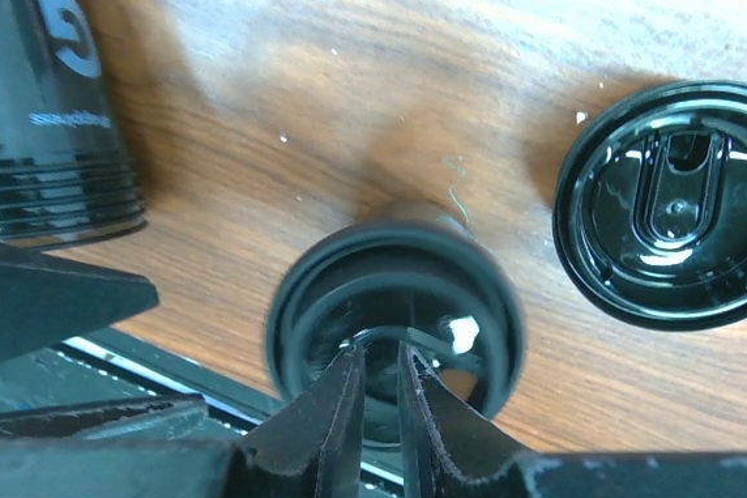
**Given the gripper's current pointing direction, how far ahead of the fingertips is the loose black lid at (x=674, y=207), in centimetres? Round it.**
Looks like 7cm.

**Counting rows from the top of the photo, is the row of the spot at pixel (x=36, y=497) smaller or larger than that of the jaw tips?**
The row number is larger for the spot at pixel (x=36, y=497).

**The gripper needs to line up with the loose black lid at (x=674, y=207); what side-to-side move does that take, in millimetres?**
That's 112mm to the right.

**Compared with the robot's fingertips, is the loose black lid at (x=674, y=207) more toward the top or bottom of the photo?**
The loose black lid at (x=674, y=207) is nearer the top of the photo than the robot's fingertips.

